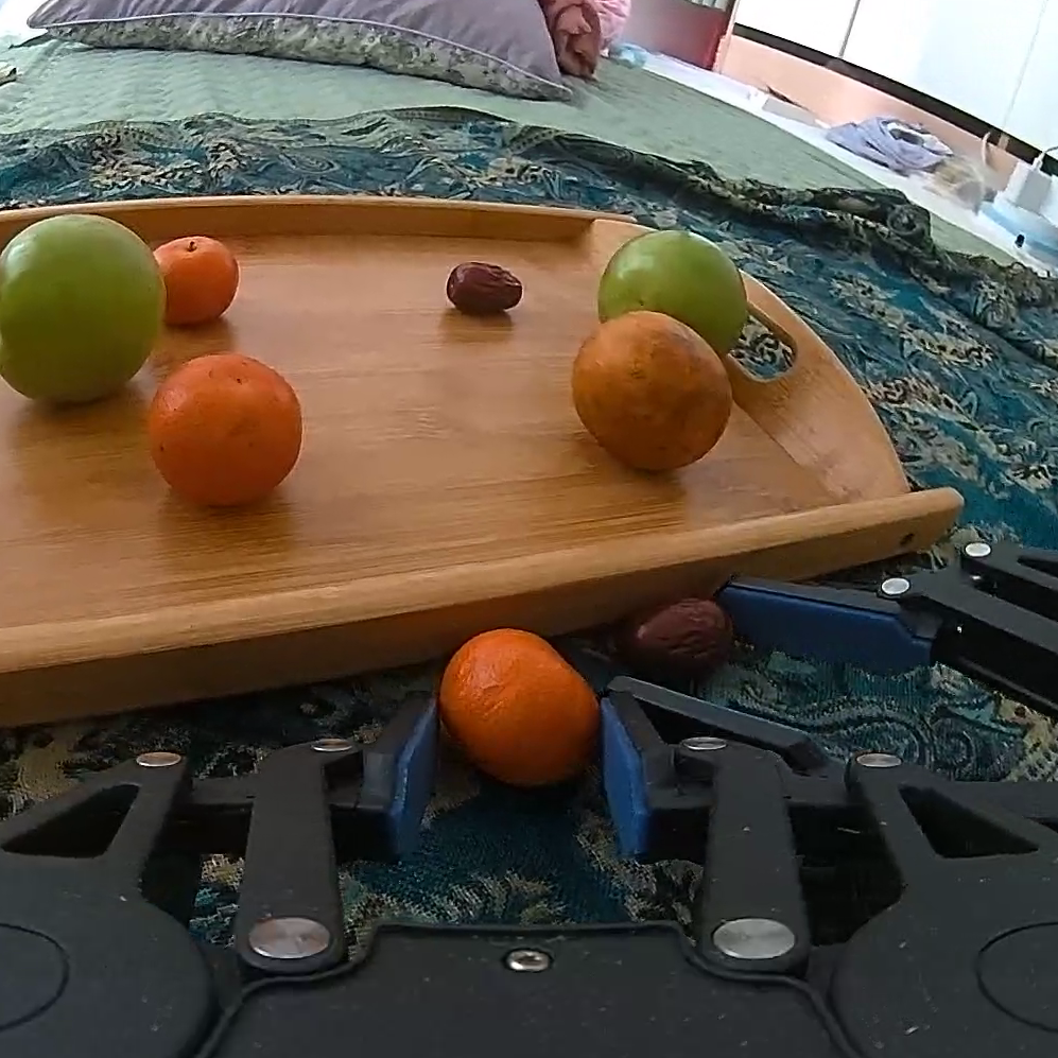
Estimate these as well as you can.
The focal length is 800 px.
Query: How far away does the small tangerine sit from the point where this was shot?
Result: Approx. 13.9cm
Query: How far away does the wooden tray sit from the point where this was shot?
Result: Approx. 21.7cm
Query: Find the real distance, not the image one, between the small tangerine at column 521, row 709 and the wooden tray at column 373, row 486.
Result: Approx. 9.8cm
